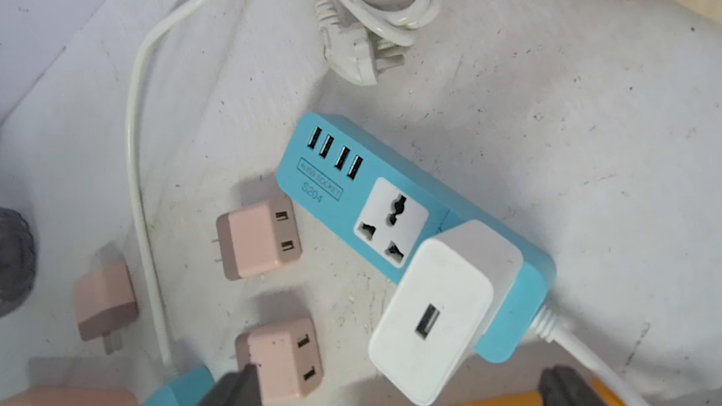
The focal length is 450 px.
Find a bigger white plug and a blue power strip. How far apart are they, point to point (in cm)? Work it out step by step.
Bigger white plug: at (465, 266), depth ~ 16.1 cm
Blue power strip: at (346, 177), depth ~ 24.9 cm
Offset across the image ~ 5.7 cm
Depth offset = 24.9 - 16.1 = 8.8 cm
Distance = sqrt(offset across the image**2 + depth offset**2) = sqrt(5.7**2 + 8.8**2) = 10.5 cm
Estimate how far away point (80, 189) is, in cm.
40.8
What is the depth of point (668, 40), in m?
0.210
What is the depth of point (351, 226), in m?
0.245
